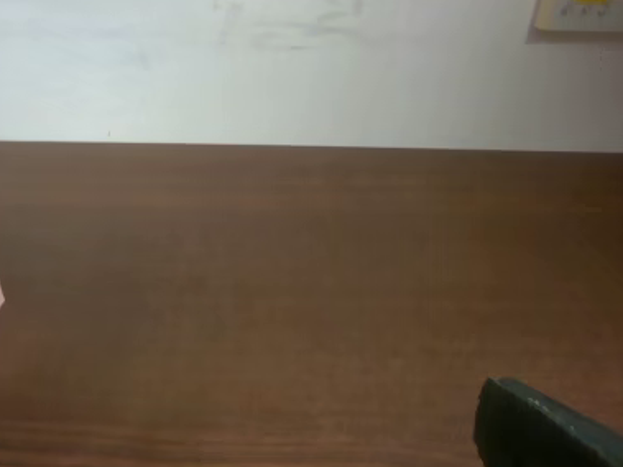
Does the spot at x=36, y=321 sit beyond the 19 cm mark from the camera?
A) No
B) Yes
B) Yes
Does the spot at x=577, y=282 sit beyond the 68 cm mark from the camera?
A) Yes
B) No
B) No
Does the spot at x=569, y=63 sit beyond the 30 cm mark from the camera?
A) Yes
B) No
A) Yes
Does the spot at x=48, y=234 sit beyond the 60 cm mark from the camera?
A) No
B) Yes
A) No
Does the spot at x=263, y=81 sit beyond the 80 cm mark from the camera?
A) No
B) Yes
A) No
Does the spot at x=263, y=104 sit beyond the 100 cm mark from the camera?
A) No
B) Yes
A) No
